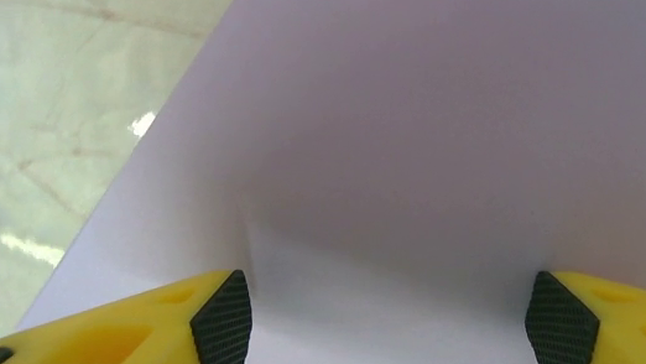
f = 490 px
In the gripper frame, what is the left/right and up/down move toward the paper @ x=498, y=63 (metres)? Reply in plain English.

0.017 metres to the right and 0.045 metres up, then it's aligned.

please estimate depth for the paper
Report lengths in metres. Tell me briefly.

Depth: 0.079 metres.

